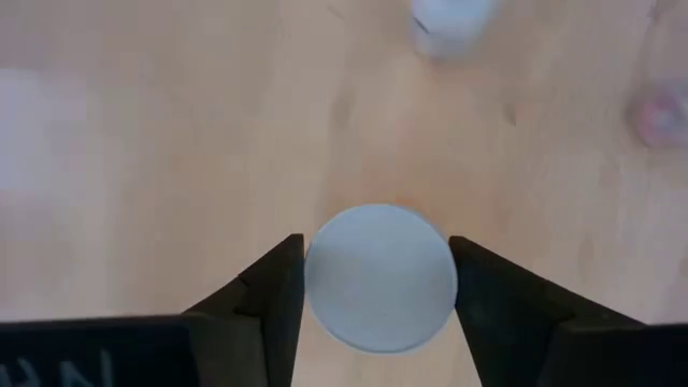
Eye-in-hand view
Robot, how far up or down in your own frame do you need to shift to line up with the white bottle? up by 7.2 cm
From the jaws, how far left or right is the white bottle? right by 2.7 cm
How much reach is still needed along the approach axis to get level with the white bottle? around 4.2 cm
